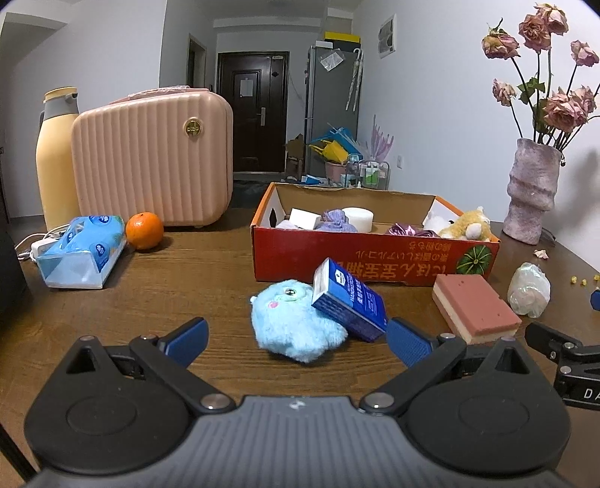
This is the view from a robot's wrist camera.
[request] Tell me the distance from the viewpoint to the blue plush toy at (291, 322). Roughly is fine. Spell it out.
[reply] twenty-three centimetres
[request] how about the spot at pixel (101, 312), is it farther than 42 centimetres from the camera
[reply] no
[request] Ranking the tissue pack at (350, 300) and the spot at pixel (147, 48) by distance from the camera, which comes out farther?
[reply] the spot at pixel (147, 48)
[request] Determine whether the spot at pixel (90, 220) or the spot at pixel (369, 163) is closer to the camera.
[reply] the spot at pixel (90, 220)
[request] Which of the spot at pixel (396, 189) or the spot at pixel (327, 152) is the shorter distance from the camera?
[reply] the spot at pixel (396, 189)
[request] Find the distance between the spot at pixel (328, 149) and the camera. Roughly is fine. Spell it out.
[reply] two hundred fifty-seven centimetres
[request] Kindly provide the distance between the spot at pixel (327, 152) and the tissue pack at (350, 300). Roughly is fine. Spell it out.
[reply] two hundred fifty-six centimetres
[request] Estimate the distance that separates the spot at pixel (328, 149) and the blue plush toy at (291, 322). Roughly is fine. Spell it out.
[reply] two hundred fifty-seven centimetres
